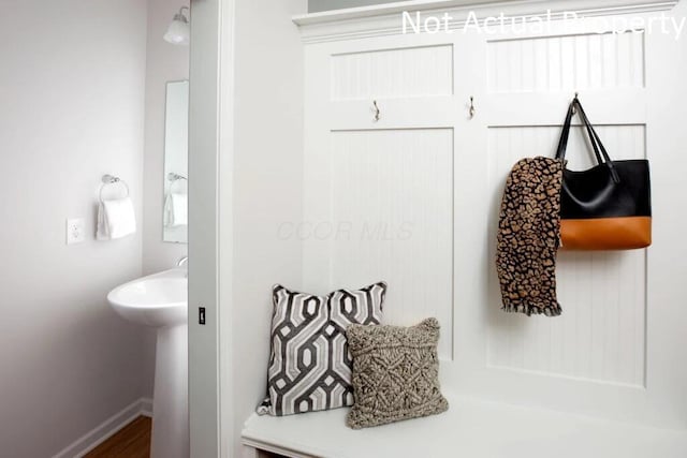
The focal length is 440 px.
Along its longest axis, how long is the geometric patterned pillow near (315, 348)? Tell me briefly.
0.54 m end to end.
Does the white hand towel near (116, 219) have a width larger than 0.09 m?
yes
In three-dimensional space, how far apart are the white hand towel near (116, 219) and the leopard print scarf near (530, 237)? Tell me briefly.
They're about 1.92 m apart.
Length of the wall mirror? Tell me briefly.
0.87 m.
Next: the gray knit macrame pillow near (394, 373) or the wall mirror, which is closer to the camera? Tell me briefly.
The gray knit macrame pillow is closest.
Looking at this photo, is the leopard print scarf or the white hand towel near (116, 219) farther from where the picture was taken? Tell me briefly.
I think the white hand towel.
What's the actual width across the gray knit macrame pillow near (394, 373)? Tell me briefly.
Looks like 0.37 m.
